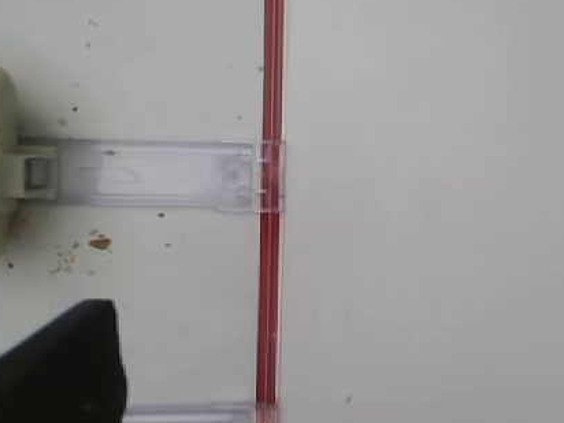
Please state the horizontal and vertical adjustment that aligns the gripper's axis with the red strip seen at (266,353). Left by 0.047 m and down by 0.150 m.
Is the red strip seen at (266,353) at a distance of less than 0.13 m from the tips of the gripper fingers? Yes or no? No.
